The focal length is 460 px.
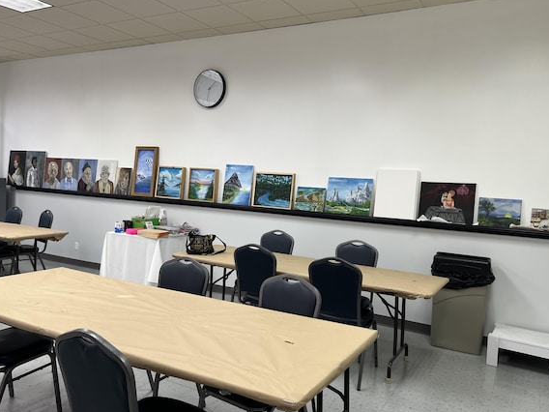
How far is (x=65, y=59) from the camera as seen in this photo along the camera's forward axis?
7.37m

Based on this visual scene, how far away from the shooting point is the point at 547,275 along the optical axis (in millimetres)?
4101

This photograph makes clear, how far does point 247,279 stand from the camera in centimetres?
382

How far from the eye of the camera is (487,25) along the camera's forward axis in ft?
14.3

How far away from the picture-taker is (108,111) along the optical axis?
22.7ft

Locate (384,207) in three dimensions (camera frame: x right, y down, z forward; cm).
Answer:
(114, 1, 477)

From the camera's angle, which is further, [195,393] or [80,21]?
[80,21]

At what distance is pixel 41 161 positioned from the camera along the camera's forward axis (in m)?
7.67

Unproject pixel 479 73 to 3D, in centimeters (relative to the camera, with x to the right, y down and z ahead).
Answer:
(197, -128, 442)

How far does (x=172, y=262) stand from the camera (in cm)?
321

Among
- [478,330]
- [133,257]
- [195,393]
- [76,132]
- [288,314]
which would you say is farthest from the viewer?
[76,132]

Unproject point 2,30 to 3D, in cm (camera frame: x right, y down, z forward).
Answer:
(-370, -239, 616)

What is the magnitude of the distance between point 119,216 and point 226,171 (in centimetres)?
191

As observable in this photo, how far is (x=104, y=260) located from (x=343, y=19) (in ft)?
12.8

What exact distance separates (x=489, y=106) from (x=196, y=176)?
354cm

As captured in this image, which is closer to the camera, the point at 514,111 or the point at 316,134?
the point at 514,111

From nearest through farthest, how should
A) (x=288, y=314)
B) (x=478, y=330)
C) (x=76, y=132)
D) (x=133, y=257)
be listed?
(x=288, y=314), (x=478, y=330), (x=133, y=257), (x=76, y=132)

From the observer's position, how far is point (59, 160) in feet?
24.4

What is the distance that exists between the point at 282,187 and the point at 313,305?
9.58ft

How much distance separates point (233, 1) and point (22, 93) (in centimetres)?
511

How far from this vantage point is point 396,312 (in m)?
3.79

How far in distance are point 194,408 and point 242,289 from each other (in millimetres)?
1848
